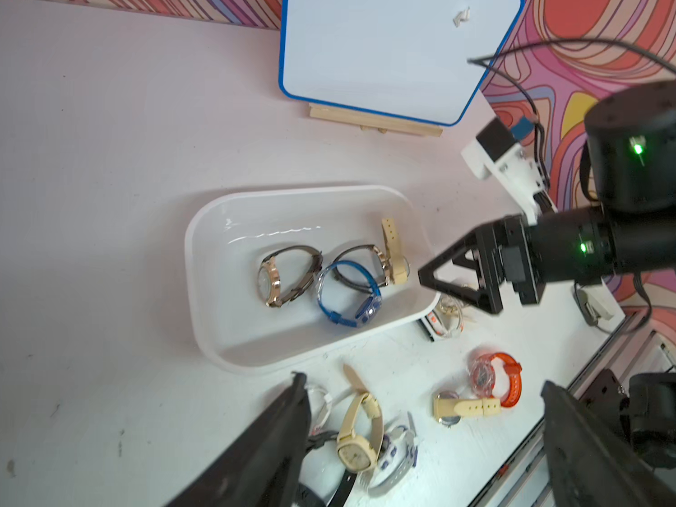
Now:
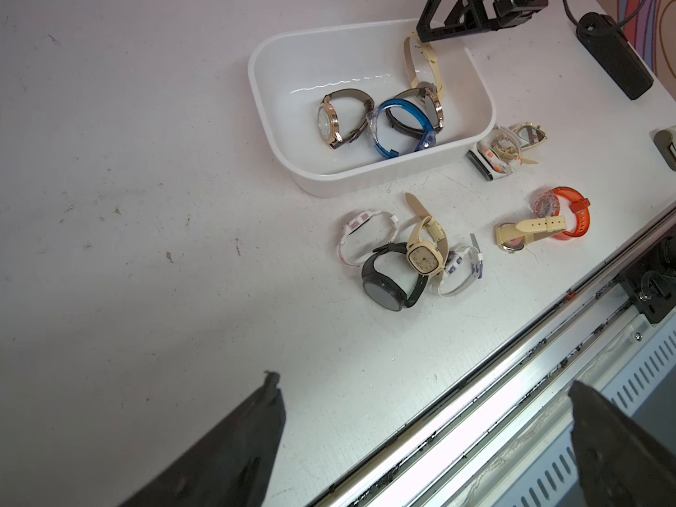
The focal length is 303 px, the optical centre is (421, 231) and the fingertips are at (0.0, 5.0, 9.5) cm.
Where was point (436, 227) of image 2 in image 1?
[372, 404]
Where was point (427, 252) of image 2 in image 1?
[358, 449]
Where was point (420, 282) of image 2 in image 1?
[347, 478]
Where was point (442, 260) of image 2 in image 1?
[375, 457]
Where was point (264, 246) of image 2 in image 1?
[159, 440]
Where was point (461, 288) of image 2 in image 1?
[393, 480]
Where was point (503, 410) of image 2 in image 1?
out of view
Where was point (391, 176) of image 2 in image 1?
[330, 345]
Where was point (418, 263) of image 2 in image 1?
[347, 459]
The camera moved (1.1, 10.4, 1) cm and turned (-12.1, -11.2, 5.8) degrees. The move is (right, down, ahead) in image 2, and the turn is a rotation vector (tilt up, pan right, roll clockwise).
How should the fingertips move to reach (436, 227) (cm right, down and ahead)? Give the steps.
Same point in image 1: (372, 404)
Lens distortion: small, but non-square pixels can throw off triangulation
Estimated depth ~ 33.8 cm
Right of the camera = (x - centre x) * depth / focal length = (436 - 421) * 33.8 / 303 = 1.7 cm
Down from the camera = (y - centre y) * depth / focal length = (227 - 231) * 33.8 / 303 = -0.4 cm
Offset = (right, down, depth) - fingertips = (1.7, -0.4, 33.8) - (0.0, 5.0, 9.5) = (1.7, -5.4, 24.3) cm
Would closing now pinch that exact spot? no
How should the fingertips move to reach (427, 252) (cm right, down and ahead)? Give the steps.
Same point in image 1: (358, 449)
Lens distortion: small, but non-square pixels can throw off triangulation
Estimated depth ~ 29.7 cm
Right of the camera ~ 0.5 cm
Down from the camera ~ 1.9 cm
Offset = (right, down, depth) - fingertips = (0.5, 1.9, 29.7) - (0.0, 5.0, 9.5) = (0.5, -3.1, 20.2) cm
Would closing now pinch that exact spot? no
